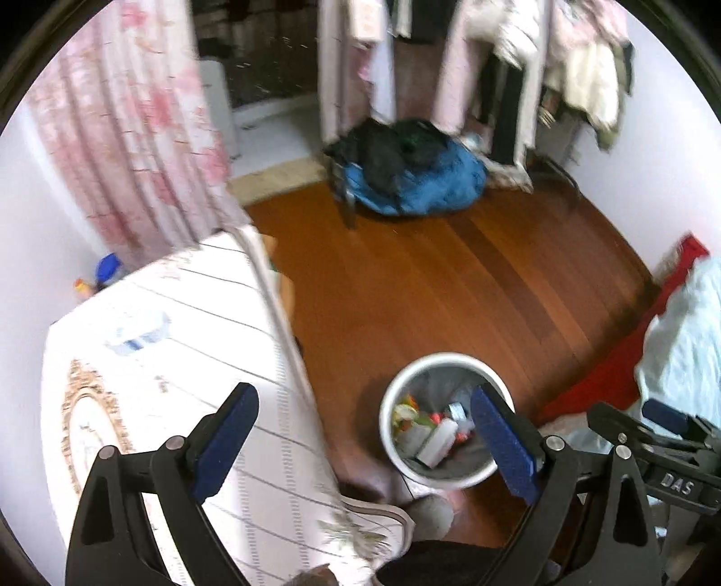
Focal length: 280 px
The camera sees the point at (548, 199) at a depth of 125cm.
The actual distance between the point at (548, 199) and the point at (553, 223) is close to 24cm.
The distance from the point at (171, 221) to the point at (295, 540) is 108cm.
